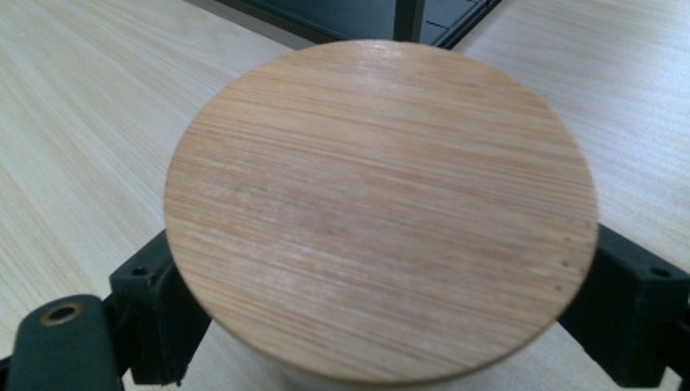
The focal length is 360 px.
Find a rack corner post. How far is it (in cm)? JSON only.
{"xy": [409, 18], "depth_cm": 16.1}
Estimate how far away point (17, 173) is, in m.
0.17
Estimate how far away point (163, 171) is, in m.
0.17
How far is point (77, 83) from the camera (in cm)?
21.4
